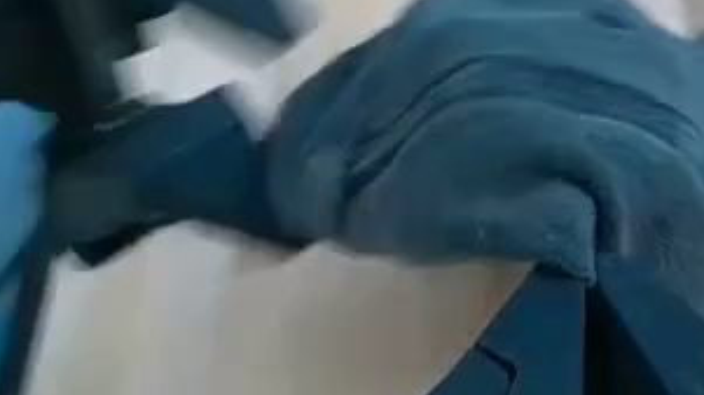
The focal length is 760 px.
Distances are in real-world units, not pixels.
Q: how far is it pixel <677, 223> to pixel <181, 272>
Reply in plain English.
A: The straight-line distance between pixel <677, 223> and pixel <181, 272> is 287mm.
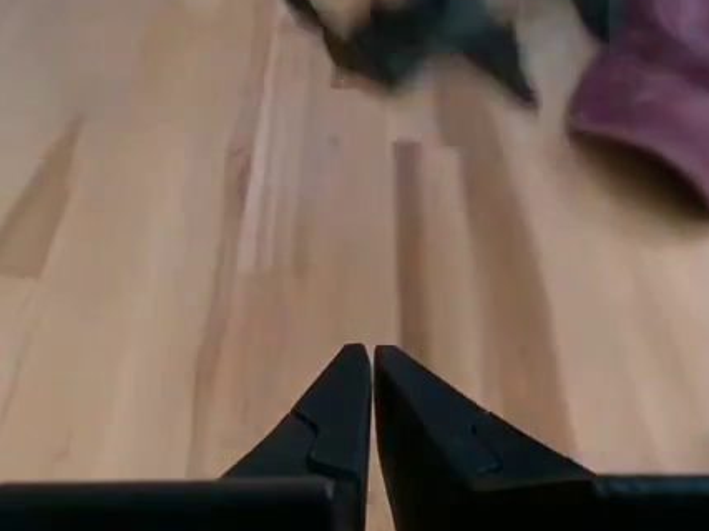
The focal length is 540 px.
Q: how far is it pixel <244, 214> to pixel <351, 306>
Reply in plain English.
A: The straight-line distance between pixel <244, 214> and pixel <351, 306> is 82mm.
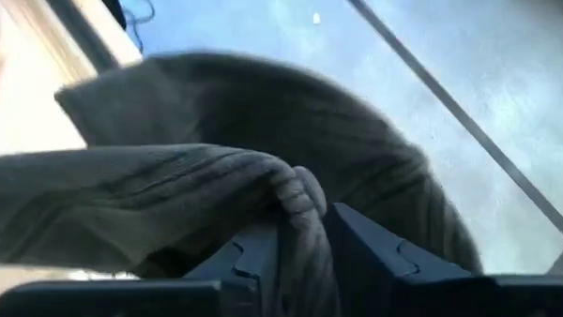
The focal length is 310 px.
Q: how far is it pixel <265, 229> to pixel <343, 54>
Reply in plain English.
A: The straight-line distance between pixel <265, 229> and pixel <343, 54> is 1509mm.
